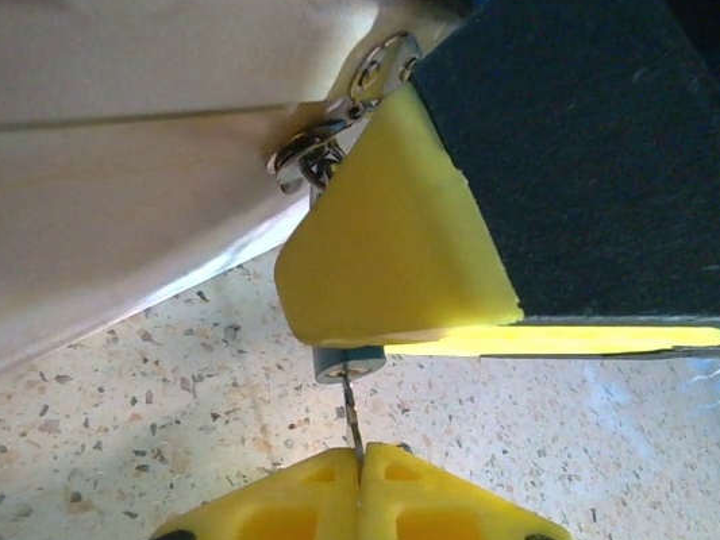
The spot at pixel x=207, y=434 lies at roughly 11.5 centimeters from the camera.
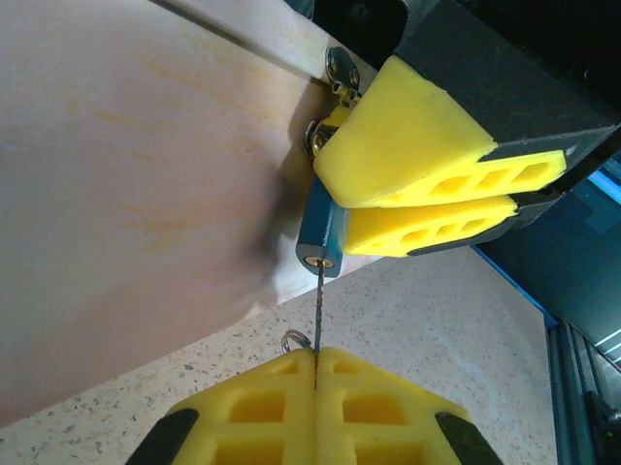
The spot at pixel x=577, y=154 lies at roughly 9.8 centimeters from the camera.
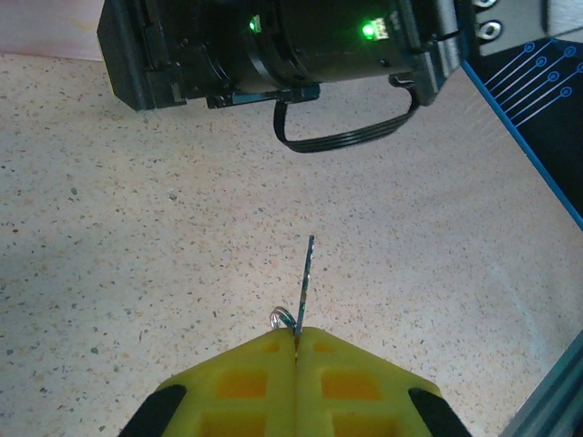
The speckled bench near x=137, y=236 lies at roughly 24.1 centimeters from the camera.
